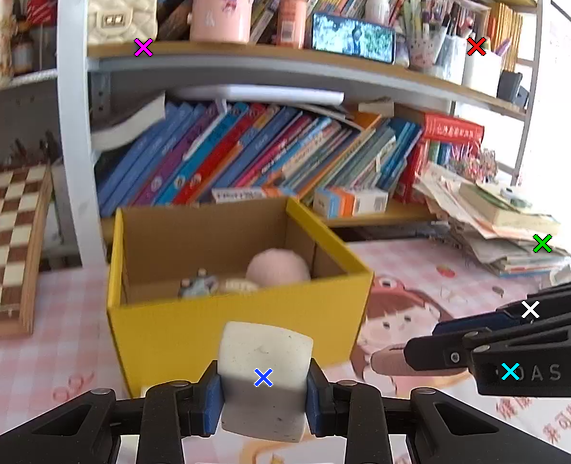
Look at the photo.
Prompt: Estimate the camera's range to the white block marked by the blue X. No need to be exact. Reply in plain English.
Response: The white block marked by the blue X appears at a camera distance of 12 centimetres.

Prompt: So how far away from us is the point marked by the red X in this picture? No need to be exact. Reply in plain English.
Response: Seen from the camera, the point marked by the red X lies at a depth of 57 centimetres.

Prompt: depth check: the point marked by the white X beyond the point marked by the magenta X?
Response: nope

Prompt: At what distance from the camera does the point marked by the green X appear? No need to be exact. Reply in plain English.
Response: From the lens, the point marked by the green X is about 56 centimetres away.

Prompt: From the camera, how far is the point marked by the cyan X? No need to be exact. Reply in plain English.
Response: From the viewpoint of this photo, the point marked by the cyan X is 10 centimetres away.

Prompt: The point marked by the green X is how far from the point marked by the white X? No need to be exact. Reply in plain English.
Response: The distance separating the point marked by the white X and the point marked by the green X is roughly 52 centimetres.

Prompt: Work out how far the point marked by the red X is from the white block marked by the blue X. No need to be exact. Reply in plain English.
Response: The segment joining the point marked by the red X and the white block marked by the blue X has a length of 74 centimetres.

